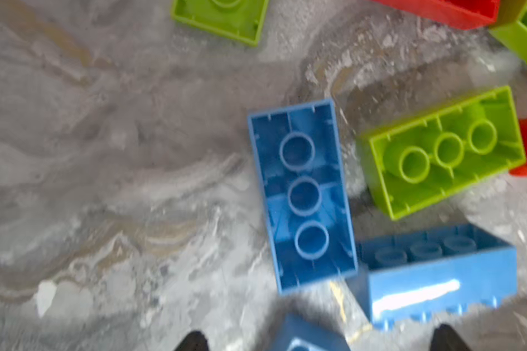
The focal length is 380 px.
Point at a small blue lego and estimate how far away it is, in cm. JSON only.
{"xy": [431, 272], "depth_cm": 14.4}
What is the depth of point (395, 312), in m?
0.143
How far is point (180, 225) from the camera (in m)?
0.152
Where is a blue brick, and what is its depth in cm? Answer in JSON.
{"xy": [294, 132], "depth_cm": 13.8}
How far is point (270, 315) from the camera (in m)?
0.165
